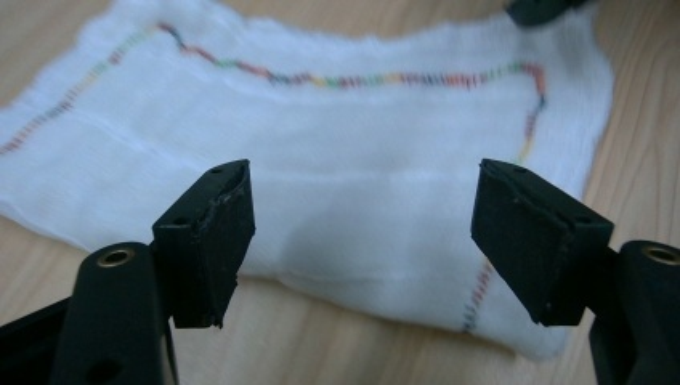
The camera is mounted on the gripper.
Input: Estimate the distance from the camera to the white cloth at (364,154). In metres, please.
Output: 0.156 metres.
